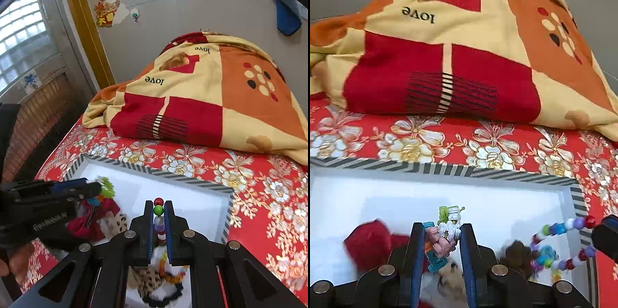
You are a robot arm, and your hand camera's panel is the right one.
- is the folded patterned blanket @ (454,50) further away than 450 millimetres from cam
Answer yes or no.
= no
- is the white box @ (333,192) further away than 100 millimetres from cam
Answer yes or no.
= yes
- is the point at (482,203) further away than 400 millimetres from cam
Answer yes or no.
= no
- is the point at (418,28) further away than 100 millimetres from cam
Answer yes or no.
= yes
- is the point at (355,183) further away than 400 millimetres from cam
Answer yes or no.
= no
